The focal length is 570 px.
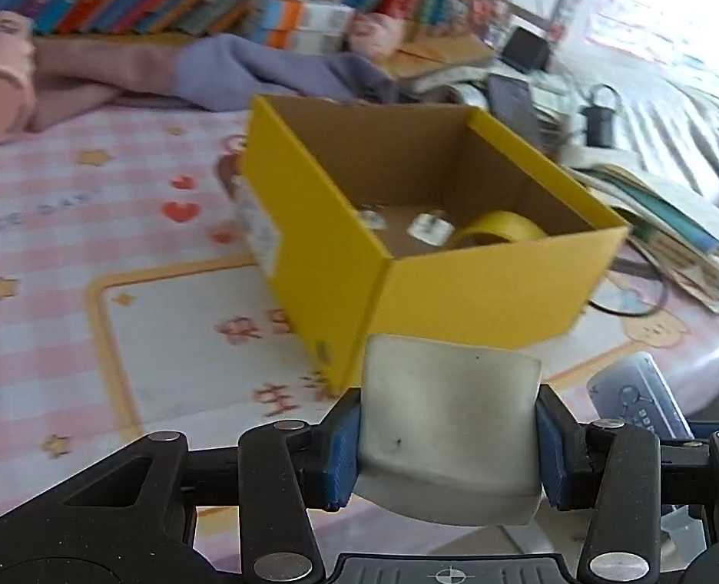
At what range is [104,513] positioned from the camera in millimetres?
72

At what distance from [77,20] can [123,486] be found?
30.26 inches

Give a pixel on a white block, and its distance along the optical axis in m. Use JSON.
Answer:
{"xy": [451, 422], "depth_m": 0.125}

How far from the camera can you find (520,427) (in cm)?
12.2

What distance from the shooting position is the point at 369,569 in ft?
0.21

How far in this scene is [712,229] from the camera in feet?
2.05

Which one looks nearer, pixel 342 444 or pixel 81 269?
pixel 342 444

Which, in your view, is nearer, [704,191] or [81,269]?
[81,269]

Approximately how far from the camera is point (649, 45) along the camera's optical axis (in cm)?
150.9

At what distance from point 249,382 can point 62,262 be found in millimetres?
182

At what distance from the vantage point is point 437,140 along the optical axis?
0.57 metres

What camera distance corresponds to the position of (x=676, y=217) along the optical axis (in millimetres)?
638

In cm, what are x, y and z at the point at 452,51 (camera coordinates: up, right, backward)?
(37.7, 13.8, -83.8)

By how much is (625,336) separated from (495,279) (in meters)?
0.23

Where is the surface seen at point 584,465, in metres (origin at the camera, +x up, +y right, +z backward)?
(-0.032, 0.040, -0.095)

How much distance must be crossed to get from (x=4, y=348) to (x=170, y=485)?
12.75 inches

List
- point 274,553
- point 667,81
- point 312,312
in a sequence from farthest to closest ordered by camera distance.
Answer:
point 667,81 > point 312,312 > point 274,553

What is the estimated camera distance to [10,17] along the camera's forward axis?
0.52 meters
